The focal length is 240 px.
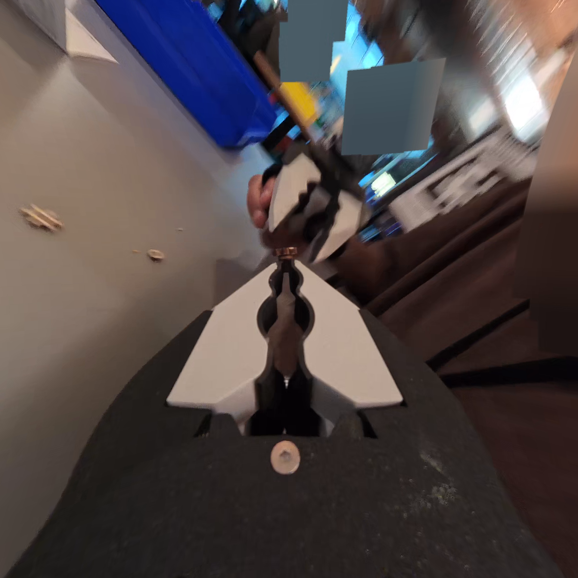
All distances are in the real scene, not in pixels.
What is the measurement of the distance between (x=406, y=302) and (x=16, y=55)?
44.0 centimetres

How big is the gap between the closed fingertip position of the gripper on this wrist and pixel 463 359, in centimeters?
19.0

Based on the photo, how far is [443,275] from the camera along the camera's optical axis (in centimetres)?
29.3

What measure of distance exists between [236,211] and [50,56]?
222mm

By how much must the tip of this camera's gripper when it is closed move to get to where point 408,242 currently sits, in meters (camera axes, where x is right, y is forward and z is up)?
(0.198, 0.249, 0.063)

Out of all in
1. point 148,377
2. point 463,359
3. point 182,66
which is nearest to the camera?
point 148,377

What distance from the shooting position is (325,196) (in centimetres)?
23.4

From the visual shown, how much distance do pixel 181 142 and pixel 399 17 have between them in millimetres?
5334

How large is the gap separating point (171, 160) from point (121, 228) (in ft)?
0.491

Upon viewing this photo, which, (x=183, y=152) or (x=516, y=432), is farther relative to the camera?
(x=183, y=152)

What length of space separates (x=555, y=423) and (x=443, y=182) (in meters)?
0.590

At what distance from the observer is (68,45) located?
0.251 m

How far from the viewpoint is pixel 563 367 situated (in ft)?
0.560

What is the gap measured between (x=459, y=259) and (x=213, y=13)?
18.051ft

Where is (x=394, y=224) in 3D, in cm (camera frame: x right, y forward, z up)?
(27.5, 63.3, 16.9)

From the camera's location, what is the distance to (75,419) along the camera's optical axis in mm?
115

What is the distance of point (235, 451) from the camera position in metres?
0.051

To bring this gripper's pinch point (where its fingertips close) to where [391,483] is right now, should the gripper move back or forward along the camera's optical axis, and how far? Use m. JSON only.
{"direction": "back", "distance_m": 0.106}

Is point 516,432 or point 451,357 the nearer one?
point 516,432

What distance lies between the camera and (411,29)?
3520 millimetres

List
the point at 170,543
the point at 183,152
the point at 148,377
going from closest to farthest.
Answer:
the point at 170,543 → the point at 148,377 → the point at 183,152

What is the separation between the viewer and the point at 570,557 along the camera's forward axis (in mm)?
120

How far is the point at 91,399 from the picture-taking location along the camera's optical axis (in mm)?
123

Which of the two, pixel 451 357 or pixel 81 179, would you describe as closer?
pixel 81 179

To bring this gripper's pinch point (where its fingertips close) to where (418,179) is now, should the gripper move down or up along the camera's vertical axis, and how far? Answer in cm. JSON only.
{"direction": "up", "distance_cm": 27.7}

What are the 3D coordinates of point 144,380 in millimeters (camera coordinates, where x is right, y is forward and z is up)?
(-41, 69, -26)

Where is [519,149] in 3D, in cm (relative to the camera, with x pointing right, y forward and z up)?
(48.1, 50.5, 29.1)
